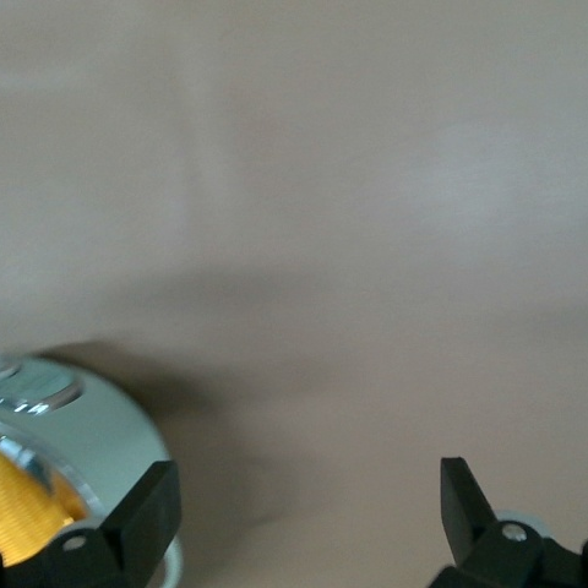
> What's the approach distance from the fingertips to the corn seen at <10, 513> (m)?
In the pointing direction, the distance still to close between the jaws and the corn seen at <10, 513> is 0.187 meters.
> How far do the fingertips need to slide left or right to match up with the corn seen at <10, 513> (m)?
Measured left/right from the fingertips, the corn seen at <10, 513> sits 0.245 meters to the left.
> in gripper-cam coordinates, is the corn seen at <10, 513> an up move or a down move?
For pointing at the corn seen at <10, 513>, the required shift in the wrist image is down.
